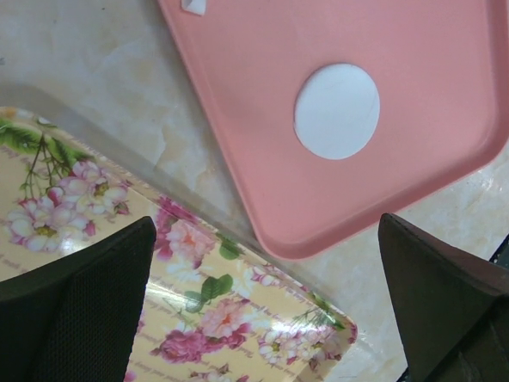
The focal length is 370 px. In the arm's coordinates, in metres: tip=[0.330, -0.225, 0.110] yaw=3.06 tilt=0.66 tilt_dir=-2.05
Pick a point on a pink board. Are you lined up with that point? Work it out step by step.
Pink board: pixel (416, 27)
Where the gripper would land if lowered vertically: (229, 172)
Error right in the image ≈ 0.131 m
Error up in the image ≈ 0.089 m
Image right, in the arm's axes = (cos(yaw), sin(yaw)) = (cos(3.06), sin(3.06)) = (-0.997, 0.082)
Image up, in the arm's axes = (-sin(yaw), cos(yaw)) = (-0.082, -0.997)
Move = error right × image right + error up × image up = 0.131 × (-0.997, 0.082) + 0.089 × (-0.082, -0.997) = (-0.138, -0.078) m
New position = tip + move = (0.330, -0.225) + (-0.138, -0.078) = (0.192, -0.303) m
Length of the move = √((-0.138)² + (-0.078)²) = 0.159 m
Lined up (within 0.02 m)? 0.159 ≥ 0.02, so no
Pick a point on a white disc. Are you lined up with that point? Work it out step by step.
White disc: pixel (337, 102)
Where the gripper would land if lowered vertically: (229, 172)
Error right in the image ≈ 0.074 m
Error up in the image ≈ 0.040 m
Image right, in the arm's axes = (cos(yaw), sin(yaw)) = (cos(3.06), sin(3.06)) = (-0.997, 0.082)
Image up, in the arm's axes = (-sin(yaw), cos(yaw)) = (-0.082, -0.997)
Move = error right × image right + error up × image up = 0.074 × (-0.997, 0.082) + 0.040 × (-0.082, -0.997) = (-0.077, -0.034) m
New position = tip + move = (0.330, -0.225) + (-0.077, -0.034) = (0.253, -0.259) m
Length of the move = √((-0.077)² + (-0.034)²) = 0.084 m
Lined up (within 0.02 m)? 0.084 ≥ 0.02, so no
